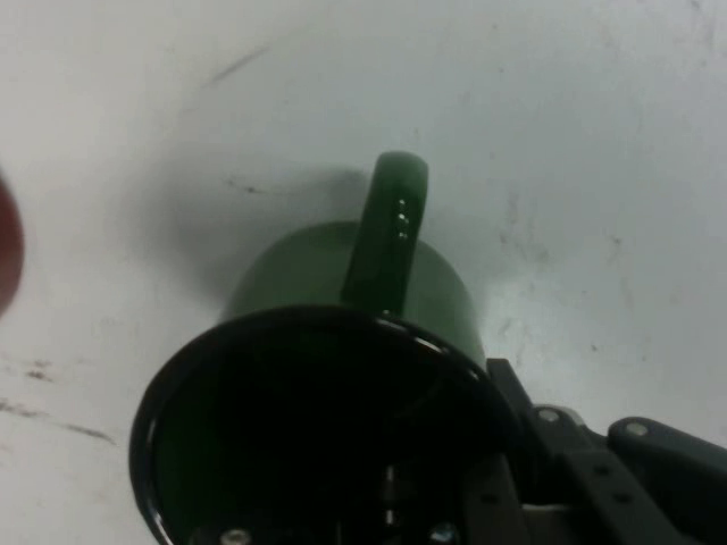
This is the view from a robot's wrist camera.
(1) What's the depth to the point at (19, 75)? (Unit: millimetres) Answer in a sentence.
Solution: From where the picture was taken, the point at (19, 75) is about 216 millimeters away.
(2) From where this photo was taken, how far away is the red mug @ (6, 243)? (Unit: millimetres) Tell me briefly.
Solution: The red mug @ (6, 243) is at a depth of 227 millimeters.
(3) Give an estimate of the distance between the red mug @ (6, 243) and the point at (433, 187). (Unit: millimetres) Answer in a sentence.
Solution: The actual distance between the red mug @ (6, 243) and the point at (433, 187) is close to 140 millimeters.
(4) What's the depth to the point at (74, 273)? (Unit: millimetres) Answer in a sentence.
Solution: From the lens, the point at (74, 273) is about 242 millimeters away.
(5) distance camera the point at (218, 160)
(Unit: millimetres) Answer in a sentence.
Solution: From where the picture was taken, the point at (218, 160) is about 222 millimeters away.
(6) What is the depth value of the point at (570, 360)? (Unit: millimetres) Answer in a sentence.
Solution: In this image, the depth of the point at (570, 360) is roughly 241 millimeters.
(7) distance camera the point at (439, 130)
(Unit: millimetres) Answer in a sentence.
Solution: From the lens, the point at (439, 130) is about 213 millimeters away.
